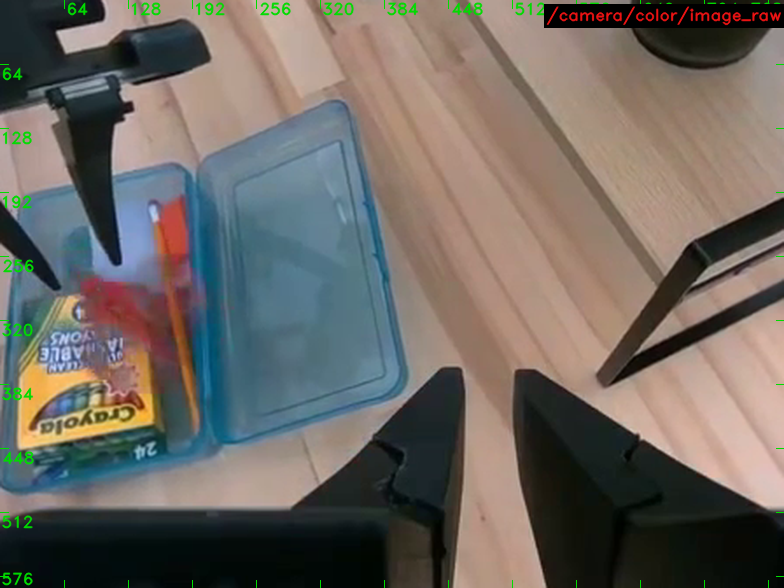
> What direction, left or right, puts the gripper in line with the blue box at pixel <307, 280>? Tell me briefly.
Left for the blue box at pixel <307, 280>.
